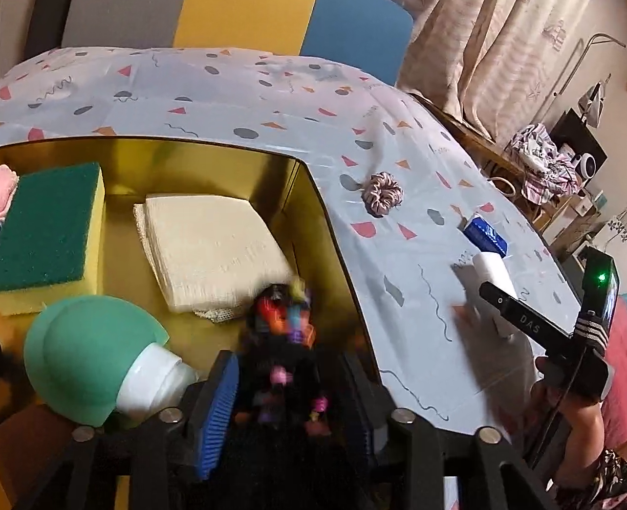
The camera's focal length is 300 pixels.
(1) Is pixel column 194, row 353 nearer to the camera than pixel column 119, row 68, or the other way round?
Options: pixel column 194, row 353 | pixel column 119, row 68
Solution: pixel column 194, row 353
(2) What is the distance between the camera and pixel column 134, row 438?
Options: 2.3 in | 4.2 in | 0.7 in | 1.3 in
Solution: 2.3 in
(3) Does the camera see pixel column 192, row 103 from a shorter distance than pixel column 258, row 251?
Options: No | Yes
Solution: No
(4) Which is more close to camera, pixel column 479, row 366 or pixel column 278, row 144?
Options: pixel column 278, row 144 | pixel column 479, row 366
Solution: pixel column 479, row 366
